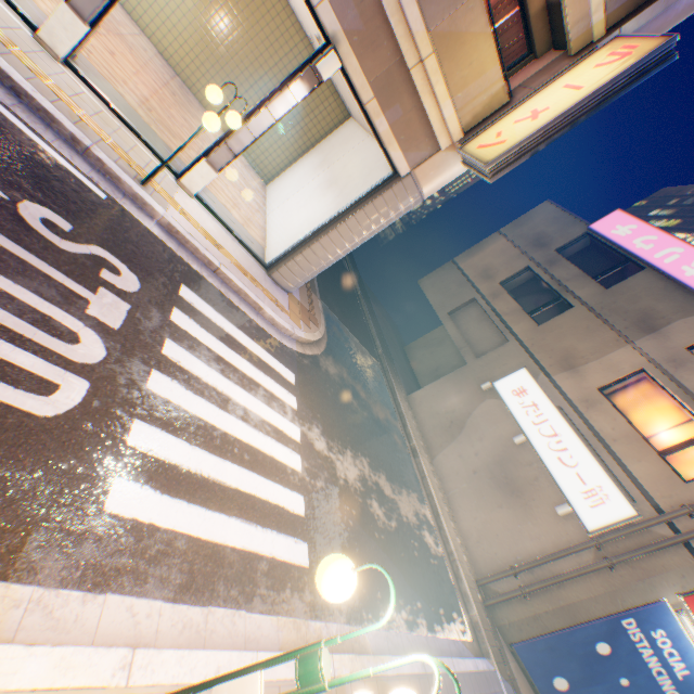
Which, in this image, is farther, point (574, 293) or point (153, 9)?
point (574, 293)

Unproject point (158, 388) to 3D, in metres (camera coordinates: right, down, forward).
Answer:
(-2.48, 0.55, 4.57)

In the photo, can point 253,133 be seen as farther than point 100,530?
Yes

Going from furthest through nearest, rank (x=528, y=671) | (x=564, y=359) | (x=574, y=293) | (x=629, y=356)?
(x=574, y=293) > (x=564, y=359) > (x=629, y=356) > (x=528, y=671)

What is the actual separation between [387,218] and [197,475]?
743cm

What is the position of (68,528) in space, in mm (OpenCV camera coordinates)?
(-2375, 1551, 2963)

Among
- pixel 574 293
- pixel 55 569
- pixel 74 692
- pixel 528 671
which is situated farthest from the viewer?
pixel 574 293

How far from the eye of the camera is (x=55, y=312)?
3.88 metres

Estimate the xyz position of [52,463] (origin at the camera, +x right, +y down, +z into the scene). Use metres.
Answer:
(-2.64, 1.04, 3.11)

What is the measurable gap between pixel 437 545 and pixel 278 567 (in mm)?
7496

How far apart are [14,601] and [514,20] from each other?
40.7ft

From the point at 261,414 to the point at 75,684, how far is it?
4.05 metres

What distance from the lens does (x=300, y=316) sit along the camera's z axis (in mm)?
10086

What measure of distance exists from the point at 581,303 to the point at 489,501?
9.36 metres

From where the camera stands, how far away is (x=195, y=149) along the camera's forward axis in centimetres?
988

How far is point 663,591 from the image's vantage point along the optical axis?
30.6 feet

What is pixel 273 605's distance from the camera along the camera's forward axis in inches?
171

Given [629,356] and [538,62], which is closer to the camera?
[538,62]

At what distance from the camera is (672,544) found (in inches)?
374

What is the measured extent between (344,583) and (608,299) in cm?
1678

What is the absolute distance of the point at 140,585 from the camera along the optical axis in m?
3.20

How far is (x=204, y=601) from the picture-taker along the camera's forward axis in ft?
11.9

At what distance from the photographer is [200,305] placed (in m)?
6.38
